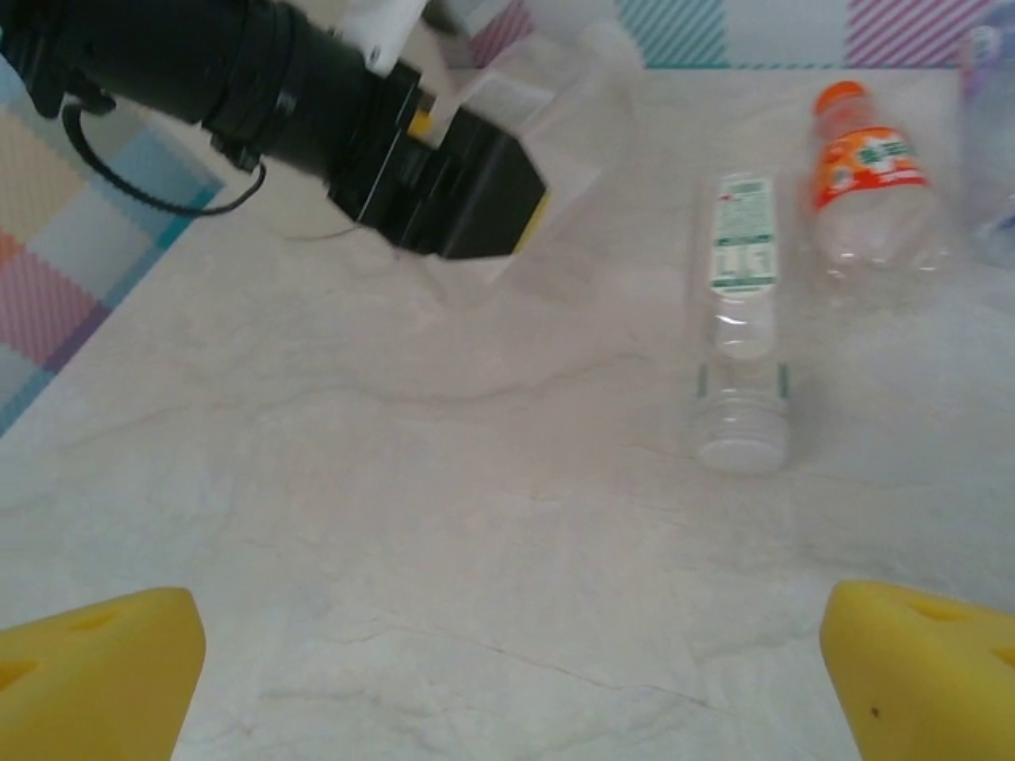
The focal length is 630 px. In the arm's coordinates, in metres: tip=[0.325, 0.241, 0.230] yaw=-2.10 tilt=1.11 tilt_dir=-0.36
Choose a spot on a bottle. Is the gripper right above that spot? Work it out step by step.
Bottle: at (876, 202)
Where the gripper would land: (677, 753)
Error right in the image ≈ 0.139 m
Error up in the image ≈ 0.224 m
Image right, in the arm's axes = (cos(yaw), sin(yaw)) = (cos(-2.10), sin(-2.10)) = (-0.505, -0.863)
Image up, in the arm's axes = (-sin(yaw), cos(yaw)) = (0.863, -0.505)
Move = error right × image right + error up × image up = 0.139 × (-0.505, -0.863) + 0.224 × (0.863, -0.505) = (0.123, -0.233) m
New position = tip + move = (0.325, 0.241) + (0.123, -0.233) = (0.448, 0.008) m
Length of the move = √(0.123² + (-0.233)²) = 0.263 m
Lined up (within 0.02 m)? 0.263 ≥ 0.02, so no
